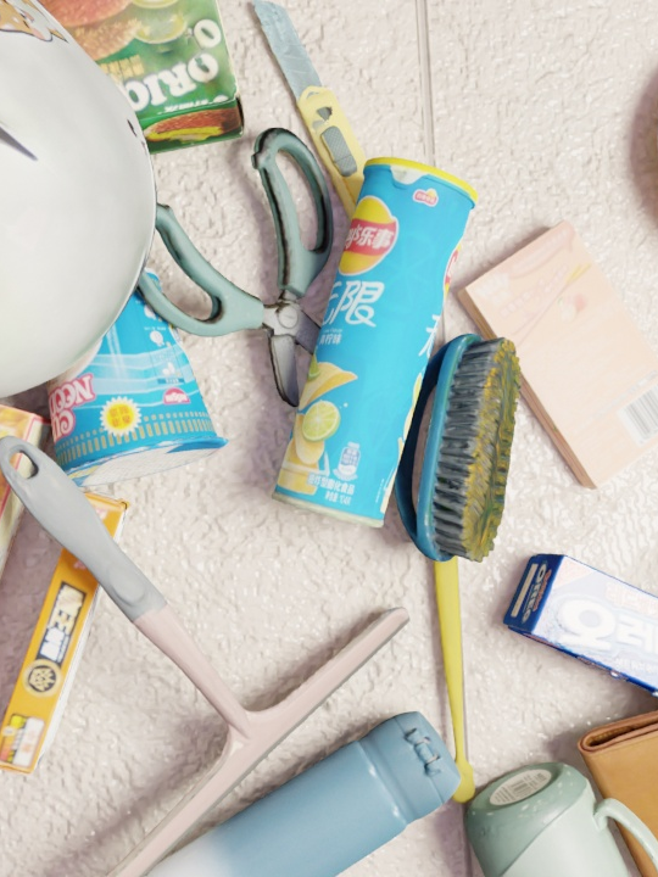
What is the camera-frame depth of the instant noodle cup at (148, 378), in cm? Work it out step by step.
Opposite edges: (131, 295), (205, 456)
Actual size across the view ≈ 10.2 cm
Apparent size = sqrt((205 - 131)^2 + (456 - 295)^2) = 177 px
Focal length ≈ 1120 px
Depth = focal length * actual size / apparent size = 1120 * 10.2 / 177 = 64.5 cm
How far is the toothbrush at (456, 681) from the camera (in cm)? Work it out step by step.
Opposite edges: (445, 561), (464, 803)
Actual size across the view ≈ 15.6 cm
Apparent size = sqrt((464 - 445)^2 + (803 - 561)^2) = 243 px
Depth = focal length * actual size / apparent size = 1120 * 15.6 / 243 = 71.9 cm
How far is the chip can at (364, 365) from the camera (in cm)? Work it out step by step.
Opposite edges: (427, 164), (326, 515)
Actual size across the view ≈ 21.9 cm
Apparent size = sqrt((427 - 326)^2 + (515 - 164)^2) = 365 px
Depth = focal length * actual size / apparent size = 1120 * 21.9 / 365 = 67.2 cm
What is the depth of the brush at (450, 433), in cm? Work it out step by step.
Opposite edges: (472, 333), (440, 562)
Actual size across the view ≈ 14.3 cm
Apparent size = sqrt((472 - 440)^2 + (562 - 333)^2) = 231 px
Depth = focal length * actual size / apparent size = 1120 * 14.3 / 231 = 69.3 cm
